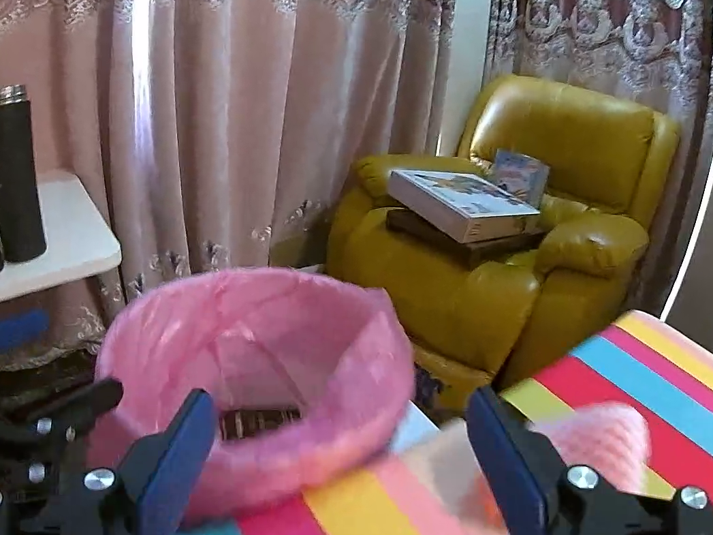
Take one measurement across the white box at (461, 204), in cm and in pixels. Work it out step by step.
True size ~ 36.2 cm
Opposite edges: (400, 169), (514, 235)
Size in the image = sqrt((514 - 400)**2 + (235 - 169)**2) = 132 px
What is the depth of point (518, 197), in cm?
124.9
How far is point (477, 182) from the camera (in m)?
1.246
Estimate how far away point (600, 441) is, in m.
0.185
